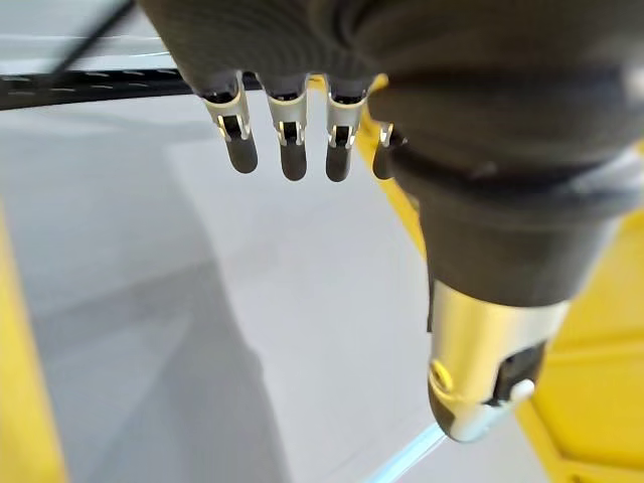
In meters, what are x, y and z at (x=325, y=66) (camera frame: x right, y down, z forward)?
(-0.002, -0.048, 0.080)

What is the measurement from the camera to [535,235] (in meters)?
0.05

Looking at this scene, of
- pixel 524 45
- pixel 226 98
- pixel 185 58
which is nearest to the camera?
pixel 524 45

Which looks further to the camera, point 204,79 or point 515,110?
point 204,79

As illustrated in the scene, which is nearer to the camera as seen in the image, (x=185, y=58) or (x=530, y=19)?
(x=530, y=19)

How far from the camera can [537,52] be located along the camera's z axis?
0.141ft

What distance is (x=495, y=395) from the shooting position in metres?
0.07

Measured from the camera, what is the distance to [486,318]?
6.9 centimetres

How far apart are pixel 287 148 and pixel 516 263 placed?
0.14m

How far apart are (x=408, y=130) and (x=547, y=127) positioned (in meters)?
0.03

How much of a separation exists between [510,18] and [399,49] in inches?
0.72

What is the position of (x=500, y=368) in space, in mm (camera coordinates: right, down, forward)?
(40, 28, 72)

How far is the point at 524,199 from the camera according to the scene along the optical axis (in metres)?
0.05

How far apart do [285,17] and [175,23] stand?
0.094ft

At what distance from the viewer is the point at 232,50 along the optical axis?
0.264 ft

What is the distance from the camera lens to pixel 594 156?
0.162 feet

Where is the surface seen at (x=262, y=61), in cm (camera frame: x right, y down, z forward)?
(-1.9, -5.2, 8.4)

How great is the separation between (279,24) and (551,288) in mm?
82

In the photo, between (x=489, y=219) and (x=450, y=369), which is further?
(x=450, y=369)

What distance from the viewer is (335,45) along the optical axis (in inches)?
2.64

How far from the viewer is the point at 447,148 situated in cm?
5.9

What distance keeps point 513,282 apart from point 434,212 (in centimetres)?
2.1

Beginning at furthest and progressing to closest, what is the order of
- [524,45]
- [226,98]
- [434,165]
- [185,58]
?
[226,98] → [185,58] → [434,165] → [524,45]
